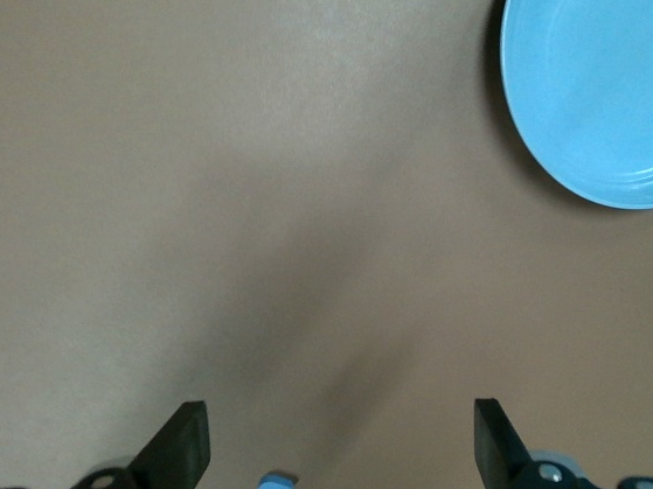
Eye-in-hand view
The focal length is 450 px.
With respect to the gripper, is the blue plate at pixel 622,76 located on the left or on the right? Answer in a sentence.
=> The lateral correction needed for the blue plate at pixel 622,76 is to the right.
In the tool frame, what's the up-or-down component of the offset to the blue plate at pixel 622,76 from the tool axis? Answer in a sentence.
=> In the tool frame, the up-or-down offset from the tool line to the blue plate at pixel 622,76 is 151 mm up.
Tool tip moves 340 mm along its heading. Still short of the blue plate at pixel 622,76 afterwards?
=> No.
